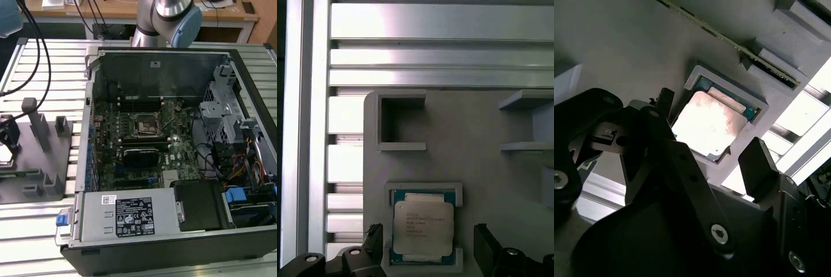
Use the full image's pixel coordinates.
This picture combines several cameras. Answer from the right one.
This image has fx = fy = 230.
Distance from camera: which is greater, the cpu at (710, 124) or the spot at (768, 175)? cpu at (710, 124)
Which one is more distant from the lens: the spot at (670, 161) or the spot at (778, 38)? spot at (778, 38)
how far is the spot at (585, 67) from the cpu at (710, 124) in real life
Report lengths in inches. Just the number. 3.7
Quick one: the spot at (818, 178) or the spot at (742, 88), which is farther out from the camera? spot at (818, 178)
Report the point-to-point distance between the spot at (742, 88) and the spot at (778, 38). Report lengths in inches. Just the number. 1.5
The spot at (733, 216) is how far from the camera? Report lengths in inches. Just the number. 3.1
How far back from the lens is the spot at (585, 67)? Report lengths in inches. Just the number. 6.2
